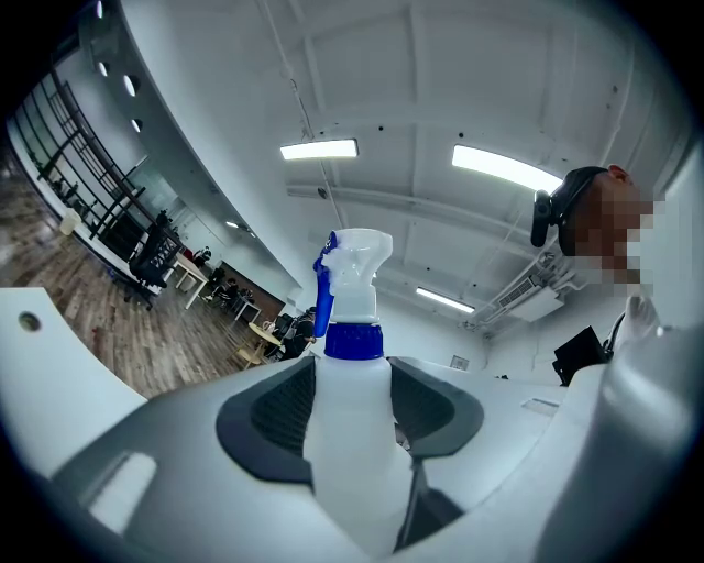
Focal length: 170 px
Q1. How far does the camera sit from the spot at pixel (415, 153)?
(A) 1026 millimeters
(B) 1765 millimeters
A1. B

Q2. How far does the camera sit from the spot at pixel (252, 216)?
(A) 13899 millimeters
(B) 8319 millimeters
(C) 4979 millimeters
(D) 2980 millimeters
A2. D

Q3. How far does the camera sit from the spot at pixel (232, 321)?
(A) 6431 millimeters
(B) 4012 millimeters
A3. B

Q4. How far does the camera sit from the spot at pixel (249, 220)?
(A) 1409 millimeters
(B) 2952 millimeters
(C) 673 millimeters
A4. B

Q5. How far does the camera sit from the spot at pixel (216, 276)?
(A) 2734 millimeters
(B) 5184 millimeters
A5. B

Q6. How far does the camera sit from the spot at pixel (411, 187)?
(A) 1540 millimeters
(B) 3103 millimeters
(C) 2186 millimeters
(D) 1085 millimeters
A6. C

